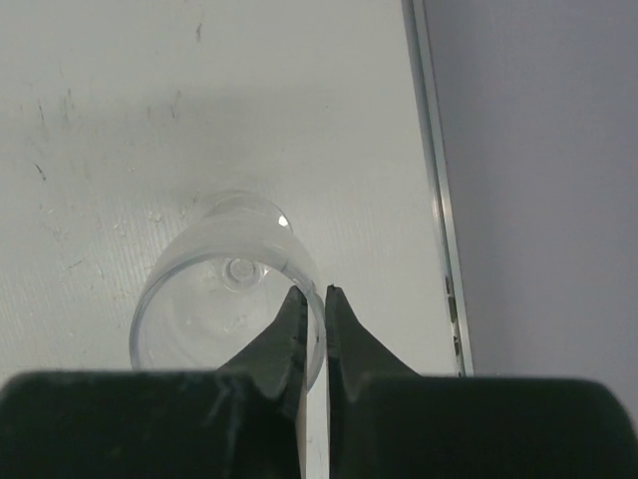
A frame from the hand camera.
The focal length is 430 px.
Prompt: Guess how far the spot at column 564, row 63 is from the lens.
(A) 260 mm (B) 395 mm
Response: A

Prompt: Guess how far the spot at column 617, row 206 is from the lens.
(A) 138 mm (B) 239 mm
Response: B

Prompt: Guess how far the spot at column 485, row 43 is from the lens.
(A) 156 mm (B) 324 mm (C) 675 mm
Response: B

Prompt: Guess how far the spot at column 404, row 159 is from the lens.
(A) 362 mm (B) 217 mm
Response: A

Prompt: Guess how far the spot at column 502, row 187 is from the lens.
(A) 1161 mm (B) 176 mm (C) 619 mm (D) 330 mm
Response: D

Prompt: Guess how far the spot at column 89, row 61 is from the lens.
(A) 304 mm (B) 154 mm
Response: A

